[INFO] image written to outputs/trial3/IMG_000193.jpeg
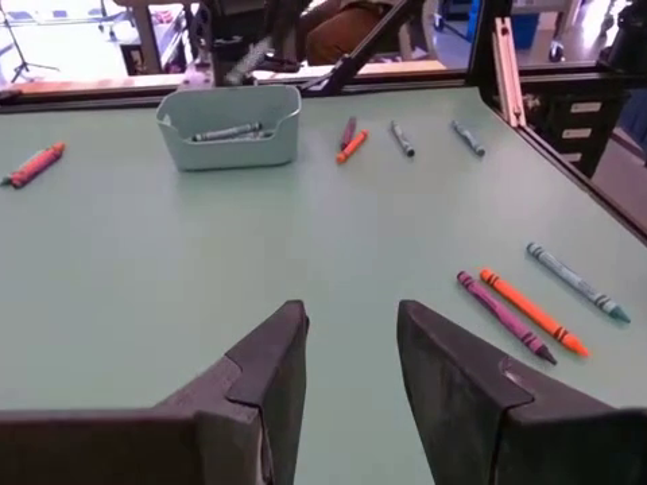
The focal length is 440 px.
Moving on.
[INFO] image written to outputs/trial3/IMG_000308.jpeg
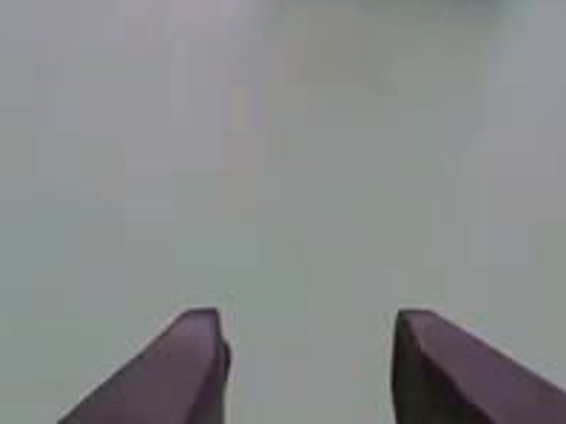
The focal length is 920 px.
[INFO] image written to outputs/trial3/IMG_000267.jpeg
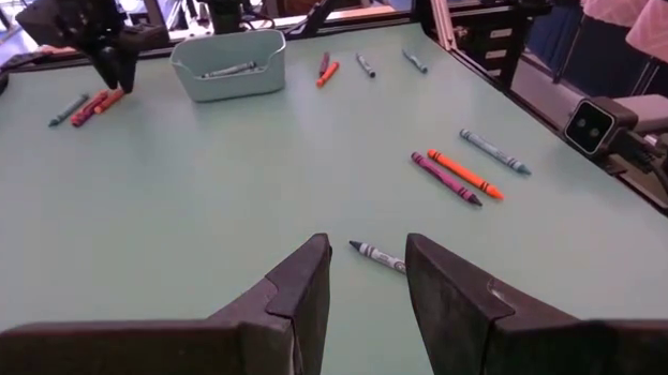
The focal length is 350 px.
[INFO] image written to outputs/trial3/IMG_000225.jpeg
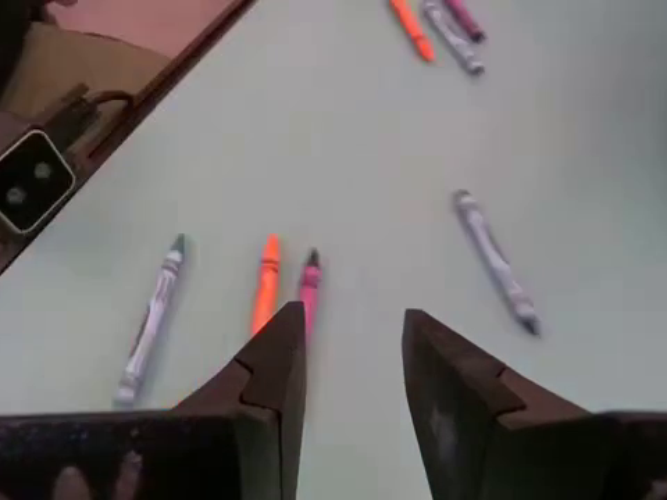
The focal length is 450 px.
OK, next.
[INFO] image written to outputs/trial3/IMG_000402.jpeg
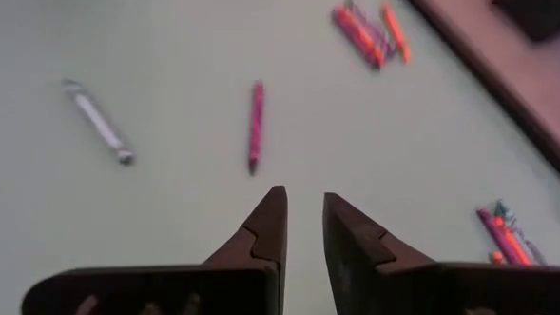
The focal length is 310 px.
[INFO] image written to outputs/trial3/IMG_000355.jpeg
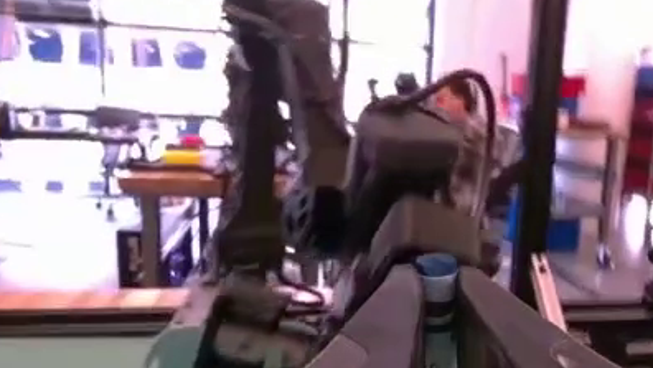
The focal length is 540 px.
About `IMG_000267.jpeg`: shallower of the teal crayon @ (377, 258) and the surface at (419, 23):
the teal crayon @ (377, 258)
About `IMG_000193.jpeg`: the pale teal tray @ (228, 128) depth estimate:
526 millimeters
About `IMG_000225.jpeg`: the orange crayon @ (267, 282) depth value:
206 millimeters
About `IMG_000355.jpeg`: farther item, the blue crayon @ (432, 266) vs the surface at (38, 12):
the surface at (38, 12)
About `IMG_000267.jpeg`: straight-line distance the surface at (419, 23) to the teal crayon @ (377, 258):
579 millimeters
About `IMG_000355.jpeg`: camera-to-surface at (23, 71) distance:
3579 millimeters
